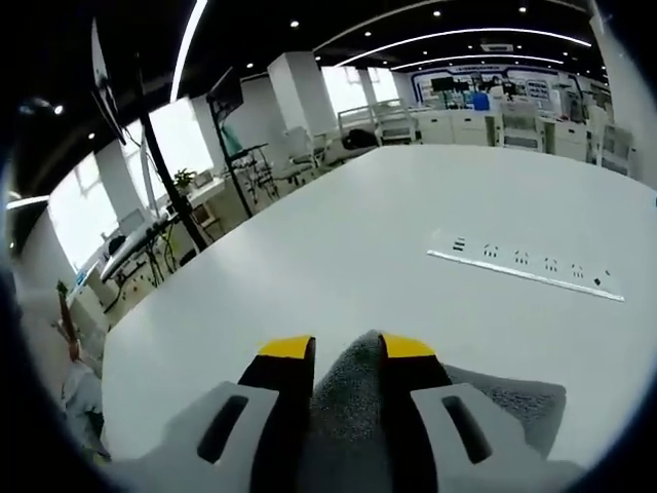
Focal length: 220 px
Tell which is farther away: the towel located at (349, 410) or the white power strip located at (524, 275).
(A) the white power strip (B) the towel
A
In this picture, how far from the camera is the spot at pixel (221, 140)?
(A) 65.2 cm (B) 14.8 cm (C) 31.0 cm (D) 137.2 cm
D
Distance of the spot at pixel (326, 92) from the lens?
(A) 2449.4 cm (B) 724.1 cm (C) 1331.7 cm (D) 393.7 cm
D
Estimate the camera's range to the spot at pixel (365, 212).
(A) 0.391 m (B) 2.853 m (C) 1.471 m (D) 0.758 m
A
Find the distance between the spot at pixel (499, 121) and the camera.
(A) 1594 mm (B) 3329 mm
A
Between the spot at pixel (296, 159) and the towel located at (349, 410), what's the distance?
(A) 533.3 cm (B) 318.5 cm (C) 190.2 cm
B
